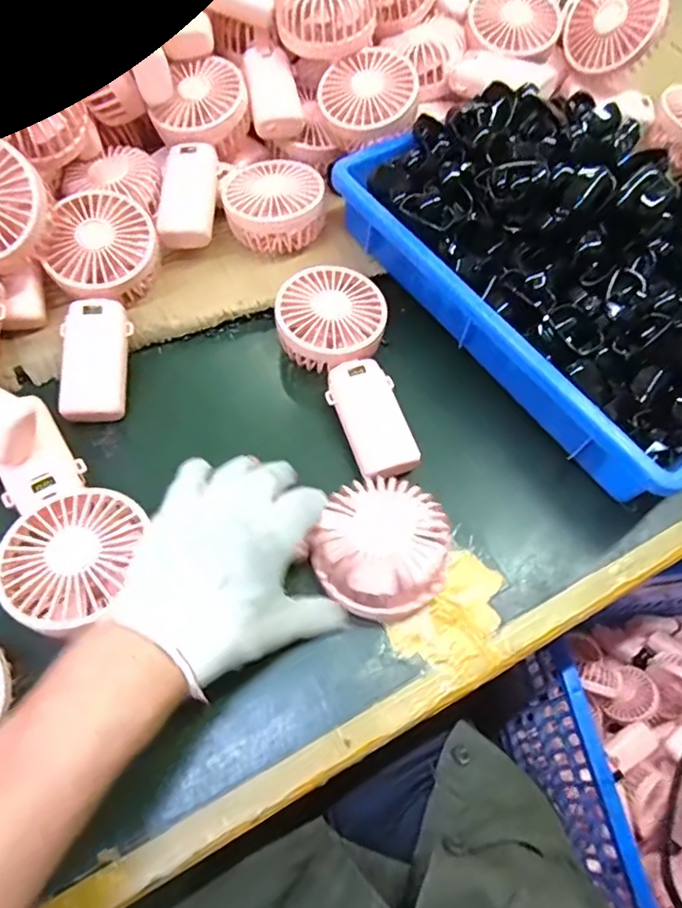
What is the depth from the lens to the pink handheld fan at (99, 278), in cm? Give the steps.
Opposite edges: (118, 191), (64, 419)
Physical size across the line of sight ≈ 18.0 cm
Size in the image = √((118 - 64)² + (419 - 191)²) = 234 px
Focal length ≈ 550 px
Depth = focal length · physical size / size in the image = 550 · 18.0 / 234 = 42.3 cm
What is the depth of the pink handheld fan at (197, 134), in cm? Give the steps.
Opposite edges: (198, 59), (198, 248)
Physical size across the line of sight ≈ 16.5 cm
Size in the image = 248 - 59 = 189 px
Depth = focal length · physical size / size in the image = 550 · 16.5 / 189 = 48.0 cm
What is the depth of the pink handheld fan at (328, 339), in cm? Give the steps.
Opposite edges: (320, 265), (368, 479)
Physical size across the line of sight ≈ 16.9 cm
Size in the image = √((368 - 320)² + (479 - 265)²) = 219 px
Depth = focal length · physical size / size in the image = 550 · 16.9 / 219 = 42.4 cm
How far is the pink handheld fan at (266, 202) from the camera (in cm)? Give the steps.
Opposite edges: (221, 203), (325, 203)
Physical size across the line of sight ≈ 9.2 cm
Size in the image = 325 - 221 = 104 px
Depth = focal length · physical size / size in the image = 550 · 9.2 / 104 = 48.7 cm
